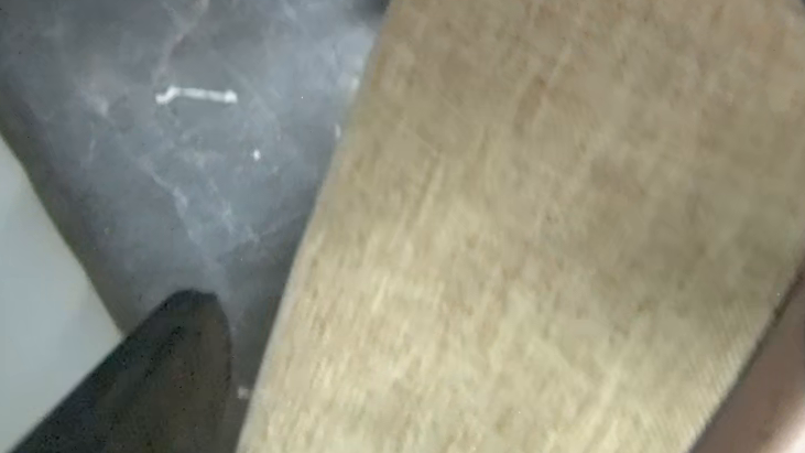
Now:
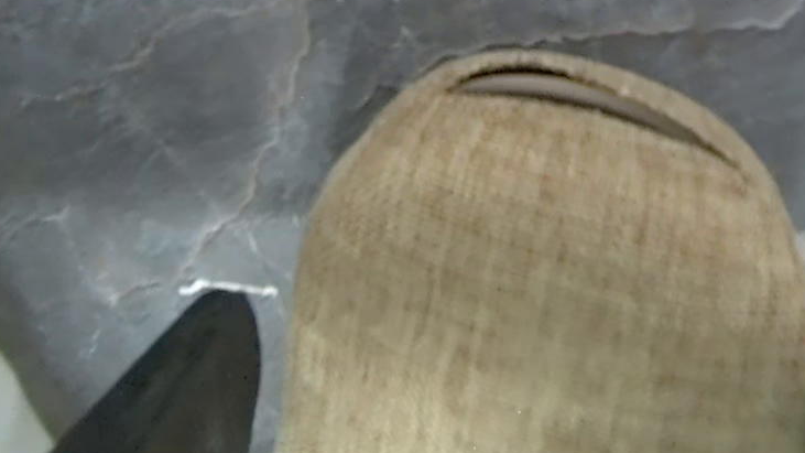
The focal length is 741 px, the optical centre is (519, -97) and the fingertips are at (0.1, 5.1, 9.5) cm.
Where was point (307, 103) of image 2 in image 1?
out of view
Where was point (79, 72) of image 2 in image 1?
out of view
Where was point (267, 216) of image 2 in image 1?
[220, 24]
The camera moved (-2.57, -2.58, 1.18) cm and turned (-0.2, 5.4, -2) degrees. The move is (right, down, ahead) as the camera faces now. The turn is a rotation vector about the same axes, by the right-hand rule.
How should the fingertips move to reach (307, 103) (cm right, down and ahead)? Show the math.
Same point in image 1: out of view, so can't triangulate
Depth by eye ≈ 10.1 cm
Right of the camera ≈ -2.9 cm
Down from the camera ≈ 2.5 cm
Offset = (right, down, depth) - fingertips = (-2.9, 2.5, 10.1) - (0.1, 5.1, 9.5) = (-3.0, -2.6, 0.6) cm
Between the fingers? no
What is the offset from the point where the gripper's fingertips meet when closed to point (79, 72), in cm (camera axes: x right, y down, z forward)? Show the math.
Same point in image 1: out of view, so can't triangulate
Depth by eye ≈ 10.1 cm
Right of the camera ≈ -6.0 cm
Down from the camera ≈ 2.1 cm
Offset = (right, down, depth) - fingertips = (-6.0, 2.1, 10.1) - (0.1, 5.1, 9.5) = (-6.1, -3.0, 0.6) cm
Between the fingers? no
